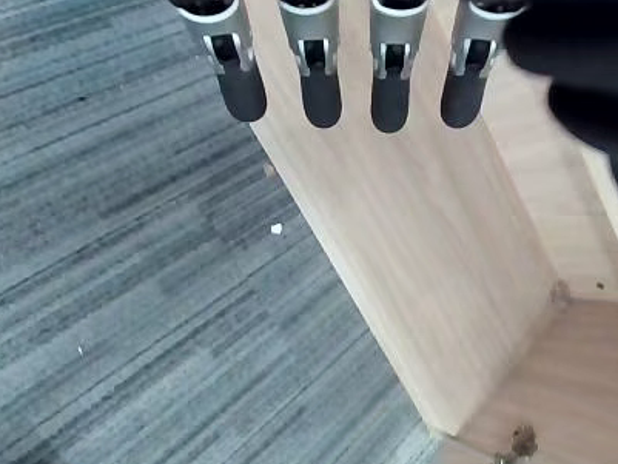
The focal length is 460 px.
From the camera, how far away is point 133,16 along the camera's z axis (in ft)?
1.962

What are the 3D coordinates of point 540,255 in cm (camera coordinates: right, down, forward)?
(40.7, 4.1, 77.7)

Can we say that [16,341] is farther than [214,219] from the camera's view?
No

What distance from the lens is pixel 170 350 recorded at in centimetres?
59.3

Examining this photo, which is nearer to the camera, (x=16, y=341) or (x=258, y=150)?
(x=16, y=341)

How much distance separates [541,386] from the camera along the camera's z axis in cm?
66.5

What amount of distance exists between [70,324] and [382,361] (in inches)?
16.33

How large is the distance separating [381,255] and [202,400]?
0.289 meters

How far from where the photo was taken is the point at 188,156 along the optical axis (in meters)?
0.615

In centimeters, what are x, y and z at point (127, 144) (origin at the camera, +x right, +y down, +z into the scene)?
(-21.2, -10.6, 58.6)

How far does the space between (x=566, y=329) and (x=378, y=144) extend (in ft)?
1.457

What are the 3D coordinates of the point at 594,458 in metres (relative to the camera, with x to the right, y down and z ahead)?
(0.338, 0.269, 0.530)

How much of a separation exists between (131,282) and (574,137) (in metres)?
0.579

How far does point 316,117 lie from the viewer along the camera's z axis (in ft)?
0.573

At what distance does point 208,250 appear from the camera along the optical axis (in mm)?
618

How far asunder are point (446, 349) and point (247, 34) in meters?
0.647

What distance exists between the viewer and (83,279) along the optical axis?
0.561 meters

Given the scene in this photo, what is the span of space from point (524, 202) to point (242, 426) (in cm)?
55.6

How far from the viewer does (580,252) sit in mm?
727

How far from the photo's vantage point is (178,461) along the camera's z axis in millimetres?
590

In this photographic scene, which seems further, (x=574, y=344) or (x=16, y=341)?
(x=574, y=344)
